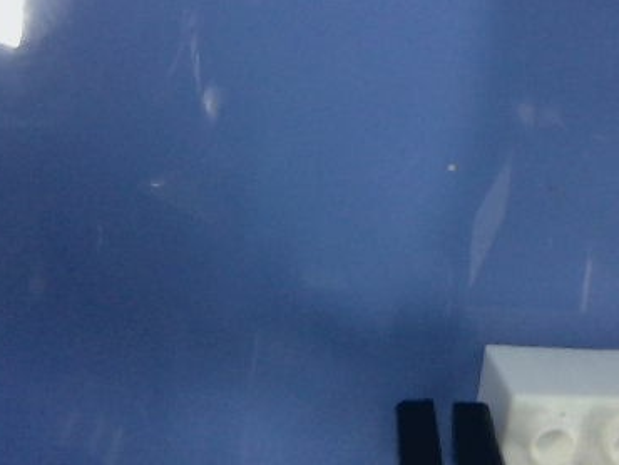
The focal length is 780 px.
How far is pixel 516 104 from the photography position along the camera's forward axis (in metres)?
0.147

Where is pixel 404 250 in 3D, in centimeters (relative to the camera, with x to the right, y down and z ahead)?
(1.9, 0.4, 15.6)

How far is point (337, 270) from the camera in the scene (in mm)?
157

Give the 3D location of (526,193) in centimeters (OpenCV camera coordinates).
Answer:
(4.4, -0.8, 15.4)

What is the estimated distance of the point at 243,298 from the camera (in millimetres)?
158

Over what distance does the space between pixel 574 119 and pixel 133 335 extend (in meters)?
0.097

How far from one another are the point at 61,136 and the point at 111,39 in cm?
2.0

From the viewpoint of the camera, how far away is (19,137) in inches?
5.68

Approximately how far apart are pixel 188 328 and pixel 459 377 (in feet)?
0.191

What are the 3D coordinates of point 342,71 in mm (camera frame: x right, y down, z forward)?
(6, -30, 143)

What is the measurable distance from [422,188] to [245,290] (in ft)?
0.133

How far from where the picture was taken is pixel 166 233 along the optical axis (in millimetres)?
152

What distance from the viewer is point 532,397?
146mm

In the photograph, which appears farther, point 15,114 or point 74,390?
point 74,390

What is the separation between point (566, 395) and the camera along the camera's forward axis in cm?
14.6

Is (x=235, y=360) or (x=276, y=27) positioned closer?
(x=276, y=27)

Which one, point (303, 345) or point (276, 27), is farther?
point (303, 345)

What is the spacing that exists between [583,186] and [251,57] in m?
0.071

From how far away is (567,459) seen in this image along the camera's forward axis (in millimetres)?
149

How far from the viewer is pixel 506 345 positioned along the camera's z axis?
16.6 centimetres

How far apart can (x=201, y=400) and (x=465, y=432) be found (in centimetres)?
5.6
